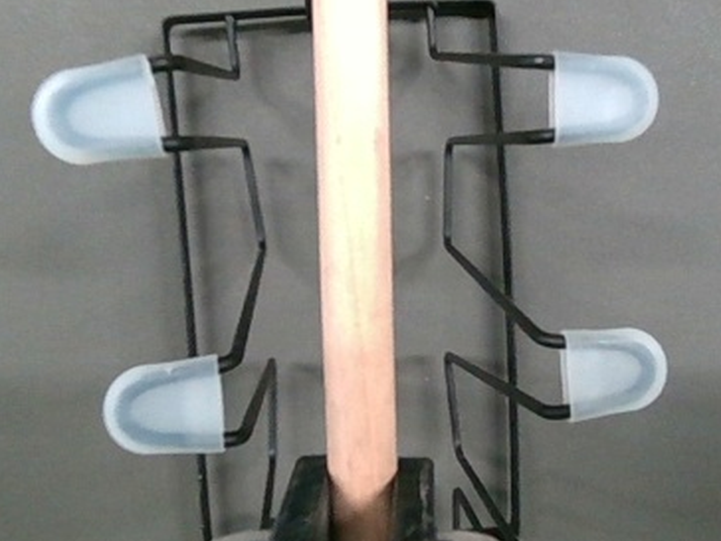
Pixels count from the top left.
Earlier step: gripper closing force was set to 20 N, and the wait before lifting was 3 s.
depth from camera for the wooden rod handle seen at column 351, row 159 138 millimeters, roughly.
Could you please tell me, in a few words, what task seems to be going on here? Handling a wooden bar above a wire rack
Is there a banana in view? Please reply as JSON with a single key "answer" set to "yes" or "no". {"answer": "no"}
Which one's nearer, point column 618, row 98 or point column 537, row 518? Point column 618, row 98 is nearer the lens.
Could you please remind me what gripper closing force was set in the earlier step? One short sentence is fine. The gripper closing force was set to 20 N.
Point column 268, row 22 closer than 500 millimeters to the lens? True or false? True.
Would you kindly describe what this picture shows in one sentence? A pale wooden bar runs down the middle of the view to black gripper jaws at the bottom edge, above a black wire rack with four translucent-capped prongs on a grey surface.
